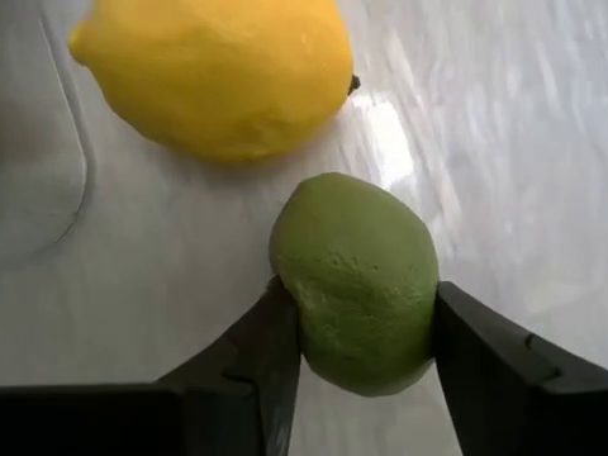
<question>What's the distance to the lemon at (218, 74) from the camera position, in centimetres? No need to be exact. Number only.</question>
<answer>9</answer>
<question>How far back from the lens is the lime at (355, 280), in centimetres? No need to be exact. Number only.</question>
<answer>9</answer>
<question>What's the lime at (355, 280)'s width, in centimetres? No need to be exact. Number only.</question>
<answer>3</answer>
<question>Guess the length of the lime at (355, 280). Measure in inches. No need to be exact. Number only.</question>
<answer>2</answer>
